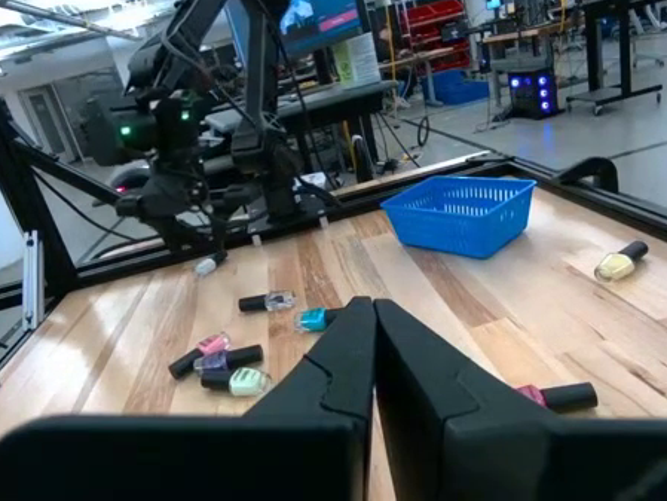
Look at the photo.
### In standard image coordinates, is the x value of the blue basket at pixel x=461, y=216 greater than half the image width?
yes

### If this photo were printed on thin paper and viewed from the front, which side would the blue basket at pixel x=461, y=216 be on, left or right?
right

